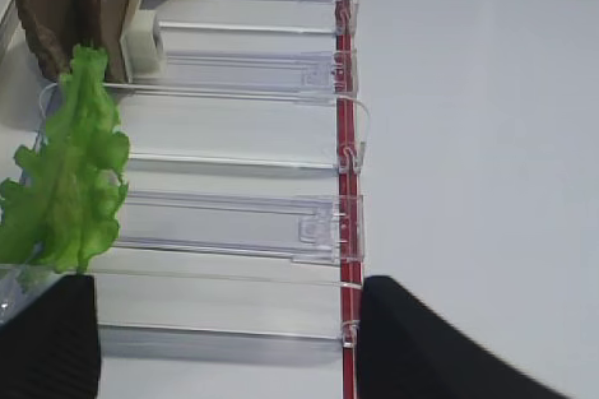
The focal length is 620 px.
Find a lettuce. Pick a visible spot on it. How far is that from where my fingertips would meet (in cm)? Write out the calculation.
Where the fingertips would meet: pixel (230, 305), depth ≈ 12.2 cm
Lettuce: pixel (65, 186), depth ≈ 24.4 cm
Ahead = object depth − fingertip depth = 24.4 − 12.2 = 12.2 cm
Right of the fingertips ≈ -6.5 cm
Down from the fingertips ≈ -2.2 cm
Distance = √(ahead² + right² + down²) = √(12.2² + (-6.5)² + (-2.2)²) = 14.0 cm
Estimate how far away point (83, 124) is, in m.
0.255
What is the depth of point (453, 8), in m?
0.421
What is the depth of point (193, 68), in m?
0.389
